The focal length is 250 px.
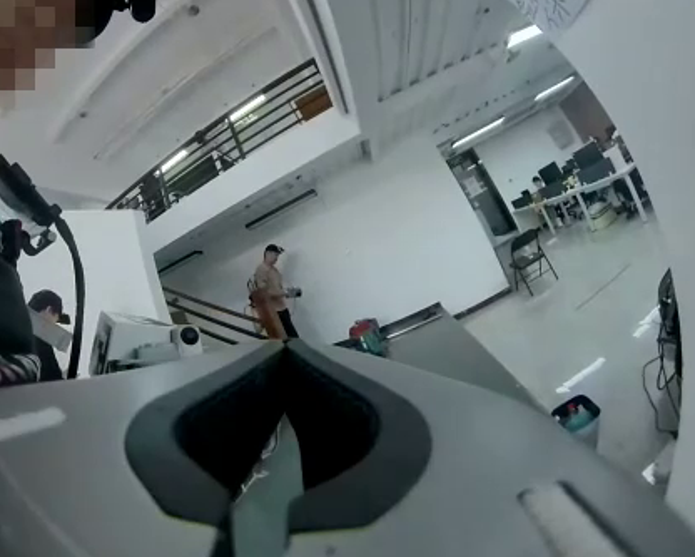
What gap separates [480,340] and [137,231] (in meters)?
3.57

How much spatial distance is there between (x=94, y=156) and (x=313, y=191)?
5854 millimetres

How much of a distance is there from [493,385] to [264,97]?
13.649 ft

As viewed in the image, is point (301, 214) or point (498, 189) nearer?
point (301, 214)

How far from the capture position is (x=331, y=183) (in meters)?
3.83

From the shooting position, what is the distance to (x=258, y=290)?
9.487 ft

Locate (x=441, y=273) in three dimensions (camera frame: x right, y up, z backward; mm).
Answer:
(1387, 46, -3776)

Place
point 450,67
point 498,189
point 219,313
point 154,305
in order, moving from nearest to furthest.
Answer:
point 154,305 → point 450,67 → point 219,313 → point 498,189

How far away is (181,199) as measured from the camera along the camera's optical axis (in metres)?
2.92

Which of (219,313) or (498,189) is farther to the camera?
(498,189)

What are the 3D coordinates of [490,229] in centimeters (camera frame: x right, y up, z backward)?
(225.0, 66.7, -380.8)

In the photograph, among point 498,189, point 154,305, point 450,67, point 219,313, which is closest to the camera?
point 154,305

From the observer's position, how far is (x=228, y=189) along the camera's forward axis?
280.0cm

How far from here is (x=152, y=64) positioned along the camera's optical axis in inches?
107.27

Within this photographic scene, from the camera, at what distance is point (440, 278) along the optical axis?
378.3 centimetres

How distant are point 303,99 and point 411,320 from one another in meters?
3.43

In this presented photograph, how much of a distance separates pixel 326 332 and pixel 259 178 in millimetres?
2461

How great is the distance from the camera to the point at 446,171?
12.132 feet

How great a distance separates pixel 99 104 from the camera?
8.918ft

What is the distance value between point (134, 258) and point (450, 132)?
210.22 inches

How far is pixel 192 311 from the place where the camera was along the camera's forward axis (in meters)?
3.12

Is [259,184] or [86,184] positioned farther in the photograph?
[86,184]

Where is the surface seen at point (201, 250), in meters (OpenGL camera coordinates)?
(-2.529, 0.420, -3.917)
